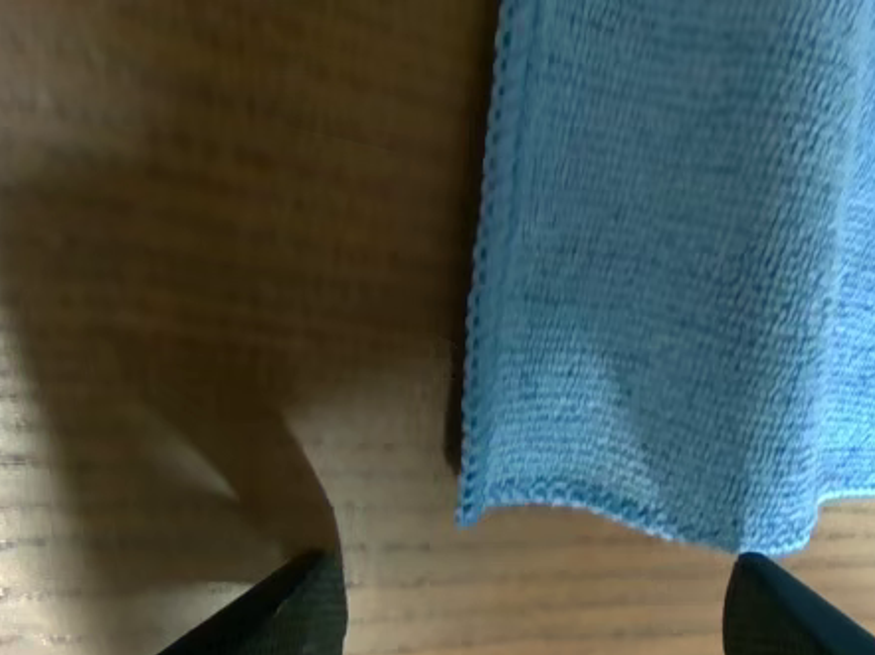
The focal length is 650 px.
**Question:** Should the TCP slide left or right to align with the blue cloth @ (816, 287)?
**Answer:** Right.

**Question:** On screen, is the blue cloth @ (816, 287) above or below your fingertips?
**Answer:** Above.

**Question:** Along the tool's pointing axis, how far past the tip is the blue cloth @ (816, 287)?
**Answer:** Around 0.5 inches.

